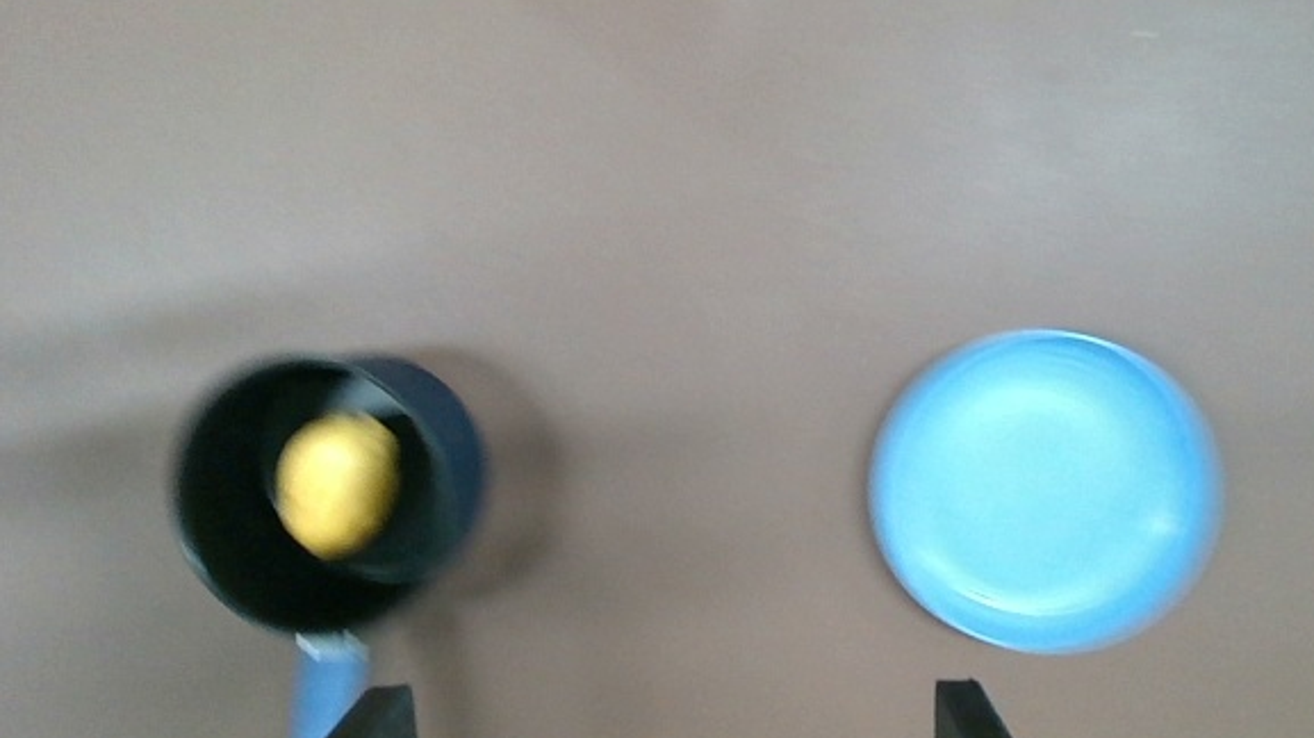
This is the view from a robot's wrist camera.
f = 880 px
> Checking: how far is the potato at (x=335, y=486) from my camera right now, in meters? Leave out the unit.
0.545
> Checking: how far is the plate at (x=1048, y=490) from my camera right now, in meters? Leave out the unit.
0.547
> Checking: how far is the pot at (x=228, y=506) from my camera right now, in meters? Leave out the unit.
0.563
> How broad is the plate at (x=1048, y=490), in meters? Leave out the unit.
0.218
